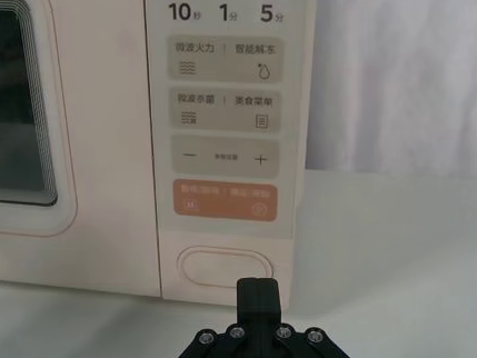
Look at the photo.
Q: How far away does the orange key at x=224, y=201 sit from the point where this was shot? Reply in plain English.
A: 25.1 centimetres.
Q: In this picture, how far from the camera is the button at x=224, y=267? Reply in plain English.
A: It's 26.8 centimetres away.
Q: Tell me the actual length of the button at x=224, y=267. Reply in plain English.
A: Looks like 5.8 centimetres.
